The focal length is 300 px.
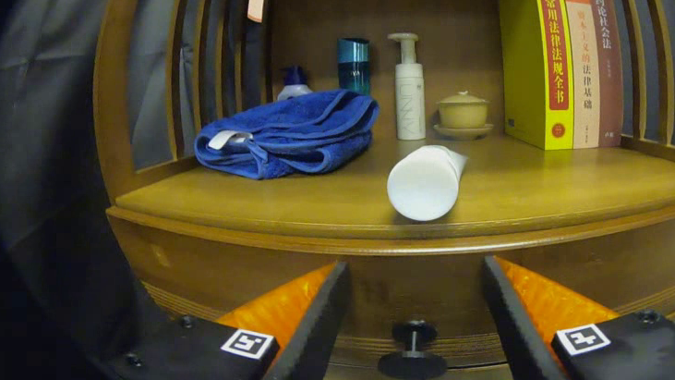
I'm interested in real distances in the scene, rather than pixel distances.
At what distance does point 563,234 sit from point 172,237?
0.836 feet

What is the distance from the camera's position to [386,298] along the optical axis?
0.16 m

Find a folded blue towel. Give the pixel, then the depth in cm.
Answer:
(292, 135), 27.6 cm

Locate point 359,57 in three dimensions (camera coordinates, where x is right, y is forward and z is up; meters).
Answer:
(0.026, 0.435, 0.236)

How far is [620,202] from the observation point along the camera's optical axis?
12.5cm

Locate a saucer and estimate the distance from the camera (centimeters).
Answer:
(462, 133), 40.2 centimeters

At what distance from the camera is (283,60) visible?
0.51 meters

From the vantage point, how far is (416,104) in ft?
1.45

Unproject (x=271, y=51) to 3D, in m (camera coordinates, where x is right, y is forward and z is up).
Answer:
(-0.141, 0.510, 0.287)

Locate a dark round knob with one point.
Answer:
[412, 337]

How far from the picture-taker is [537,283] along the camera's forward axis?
106mm

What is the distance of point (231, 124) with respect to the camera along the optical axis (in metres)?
0.33

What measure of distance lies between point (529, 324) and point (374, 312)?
0.336 ft

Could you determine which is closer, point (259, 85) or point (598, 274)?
point (598, 274)

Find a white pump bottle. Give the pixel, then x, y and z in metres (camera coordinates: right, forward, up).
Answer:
(409,87), at (0.107, 0.435, 0.182)

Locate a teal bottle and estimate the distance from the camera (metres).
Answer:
(353, 66), 0.441 metres

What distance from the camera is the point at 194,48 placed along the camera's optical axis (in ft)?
1.09

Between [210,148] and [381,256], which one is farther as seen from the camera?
[210,148]

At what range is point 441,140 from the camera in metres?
0.43

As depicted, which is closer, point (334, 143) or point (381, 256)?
point (381, 256)

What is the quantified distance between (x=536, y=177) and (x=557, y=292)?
140 mm

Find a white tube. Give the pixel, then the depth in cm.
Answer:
[427,181], 14.7 cm

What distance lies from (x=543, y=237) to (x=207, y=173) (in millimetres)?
322
